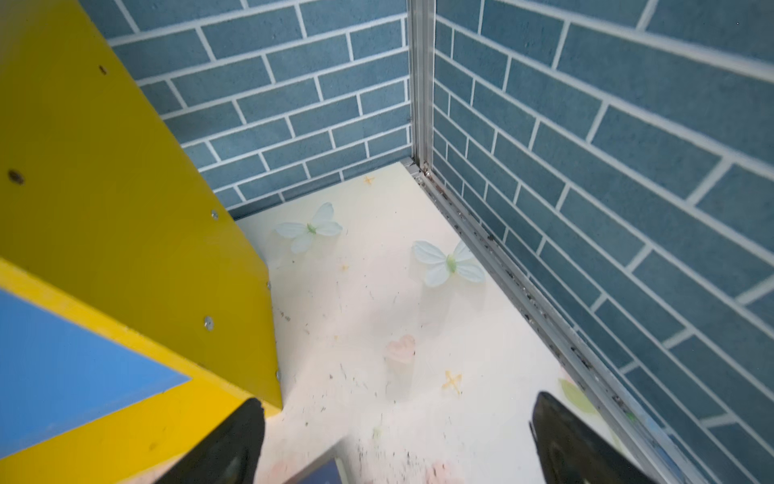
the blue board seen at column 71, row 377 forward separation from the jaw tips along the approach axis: 80 mm
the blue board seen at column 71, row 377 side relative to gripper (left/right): left
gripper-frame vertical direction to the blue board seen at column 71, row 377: down
